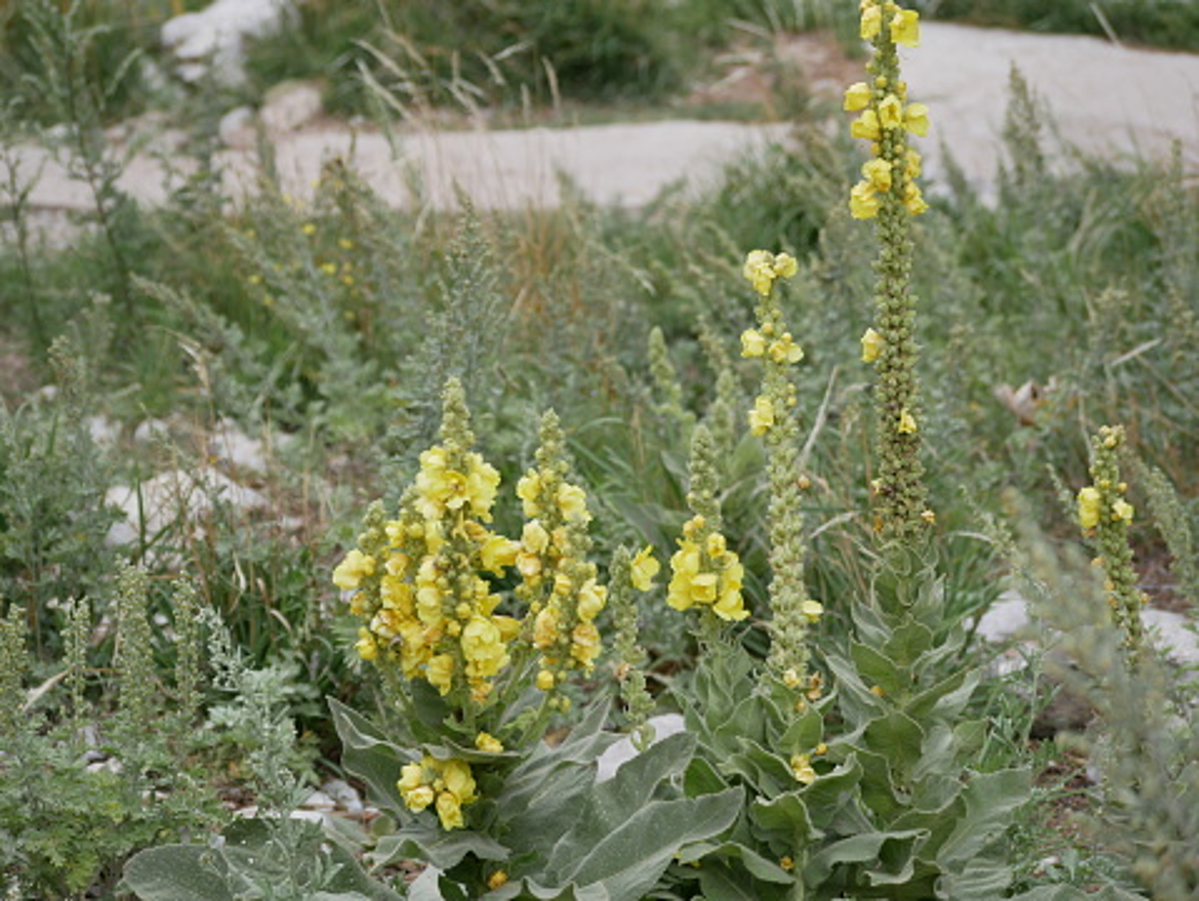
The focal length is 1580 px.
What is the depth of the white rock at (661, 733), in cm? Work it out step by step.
Edge pixels: (596, 772), (683, 716)
True size ≈ 20.6 cm
Apparent size = sqrt((683 - 596)^2 + (772 - 716)^2) = 103 px
Depth = focal length * true size / apparent size = 1580 * 20.6 / 103 = 316.0 cm
